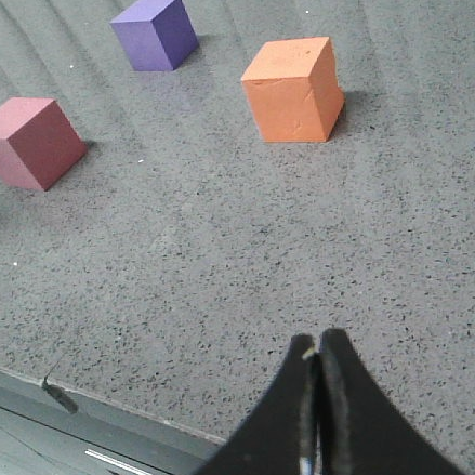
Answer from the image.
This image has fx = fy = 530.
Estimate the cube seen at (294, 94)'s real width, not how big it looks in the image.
8 centimeters or so.
